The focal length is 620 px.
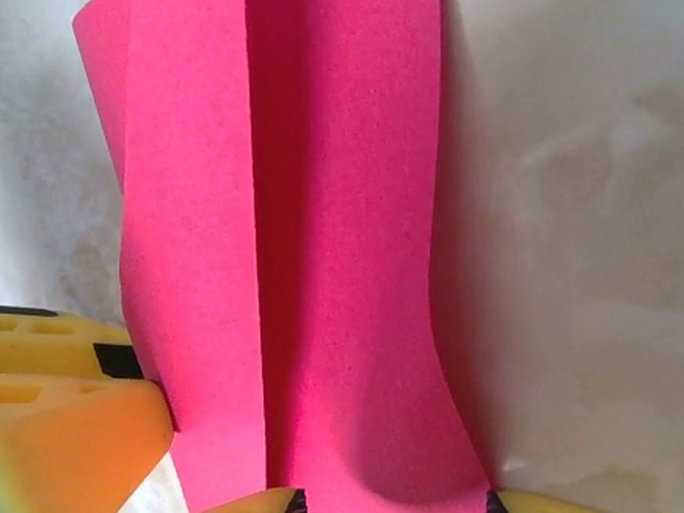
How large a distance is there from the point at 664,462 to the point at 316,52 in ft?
0.22

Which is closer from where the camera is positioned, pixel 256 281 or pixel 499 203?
pixel 499 203

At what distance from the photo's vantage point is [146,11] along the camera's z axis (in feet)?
0.33

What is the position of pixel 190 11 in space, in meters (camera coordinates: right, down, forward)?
(-0.022, -0.036, 0.095)

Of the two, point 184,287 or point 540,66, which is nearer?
point 540,66

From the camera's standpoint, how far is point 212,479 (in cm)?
13.6

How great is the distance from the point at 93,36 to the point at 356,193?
80mm

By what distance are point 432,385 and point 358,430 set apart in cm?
1.8

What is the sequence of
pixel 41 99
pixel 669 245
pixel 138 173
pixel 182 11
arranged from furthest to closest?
1. pixel 41 99
2. pixel 138 173
3. pixel 182 11
4. pixel 669 245

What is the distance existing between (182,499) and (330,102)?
5.49 inches

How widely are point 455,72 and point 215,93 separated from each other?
0.134 ft

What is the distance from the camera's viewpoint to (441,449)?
0.293 feet

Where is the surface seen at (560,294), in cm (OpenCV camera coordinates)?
(2.6, 0.4, 7.1)

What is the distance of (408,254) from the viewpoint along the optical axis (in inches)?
3.38

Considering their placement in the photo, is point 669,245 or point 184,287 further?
point 184,287

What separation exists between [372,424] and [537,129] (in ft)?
0.17

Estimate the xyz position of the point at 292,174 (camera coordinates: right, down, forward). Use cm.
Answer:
(-0.7, -1.2, 9.5)

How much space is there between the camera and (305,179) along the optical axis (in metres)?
0.09

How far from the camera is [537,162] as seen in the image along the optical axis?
0.07 m

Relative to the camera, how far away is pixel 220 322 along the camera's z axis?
115mm

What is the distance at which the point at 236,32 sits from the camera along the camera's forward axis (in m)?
0.09

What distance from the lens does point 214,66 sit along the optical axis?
0.10 meters

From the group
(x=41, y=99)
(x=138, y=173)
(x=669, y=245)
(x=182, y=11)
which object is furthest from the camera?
(x=41, y=99)
